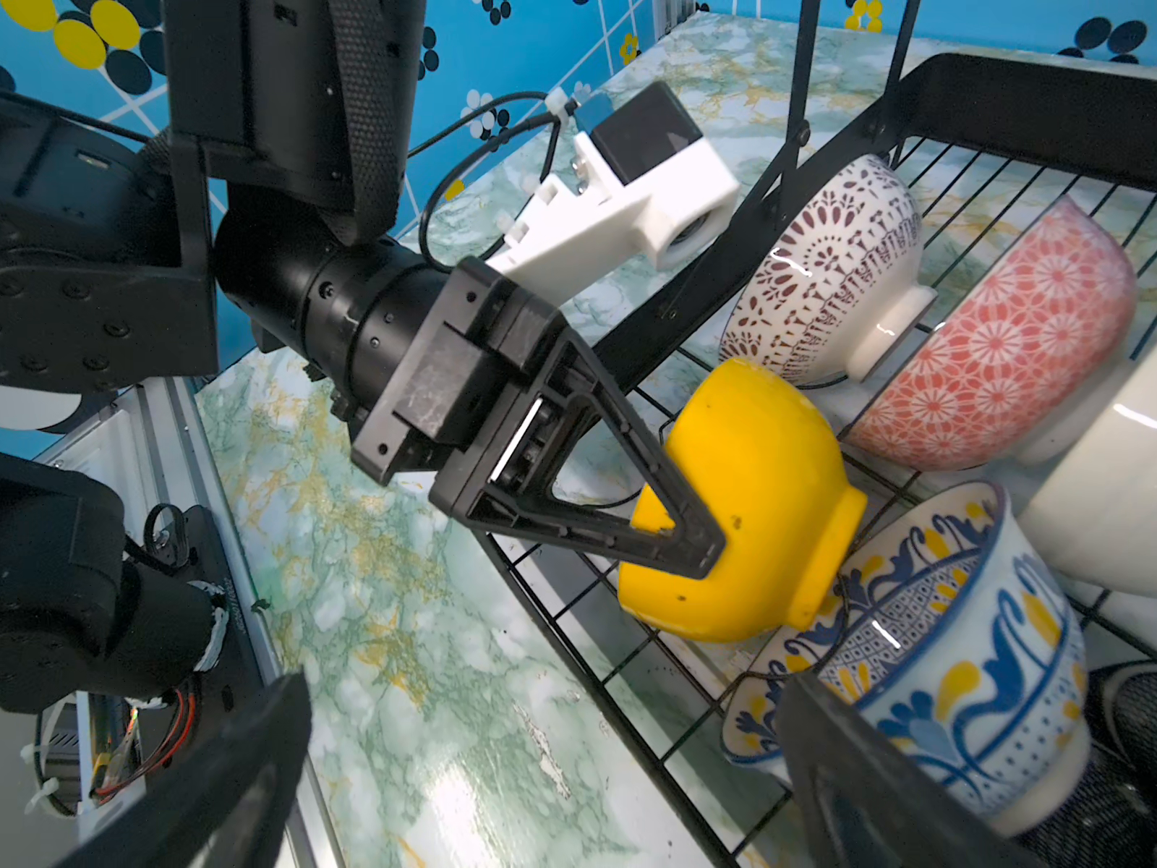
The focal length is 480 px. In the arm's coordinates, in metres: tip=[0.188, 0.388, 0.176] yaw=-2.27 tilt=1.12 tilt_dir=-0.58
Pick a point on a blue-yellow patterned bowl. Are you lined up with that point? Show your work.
Blue-yellow patterned bowl: at (935, 675)
Spot straight below the gripper: (621, 766)
Offset right in the image: about 0.087 m
Offset up in the image: about 0.008 m
Image right, in the arm's axes = (cos(yaw), sin(yaw)) = (cos(-2.27), sin(-2.27)) = (-0.644, -0.765)
Image up, in the arm's axes = (-sin(yaw), cos(yaw)) = (0.765, -0.644)
Move = offset right * image right + offset up * image up = 0.087 * (-0.644, -0.765) + 0.008 * (0.765, -0.644) = (-0.050, -0.072) m
New position = tip + move = (0.188, 0.388) + (-0.050, -0.072) = (0.138, 0.316) m
Length of the move = sqrt((-0.050)^2 + (-0.072)^2) = 0.088 m
Lined up (within 0.02 m)? 0.088 >= 0.02, so no
